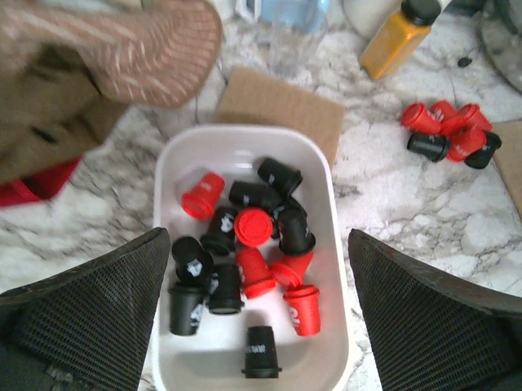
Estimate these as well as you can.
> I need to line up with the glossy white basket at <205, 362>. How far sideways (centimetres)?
Left by 4.5 cm
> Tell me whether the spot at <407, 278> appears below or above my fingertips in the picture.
Below
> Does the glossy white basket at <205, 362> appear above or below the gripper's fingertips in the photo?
Below
